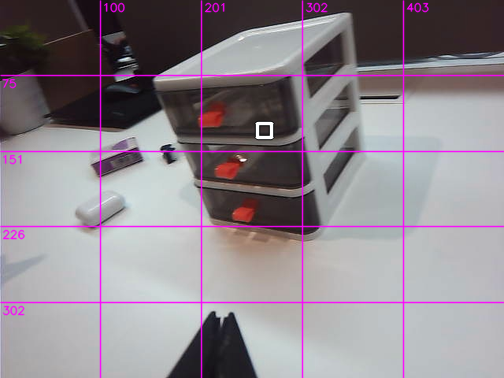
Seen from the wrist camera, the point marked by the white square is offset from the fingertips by 1.1 centimetres to the right.
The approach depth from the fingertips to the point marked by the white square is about 19.6 centimetres.
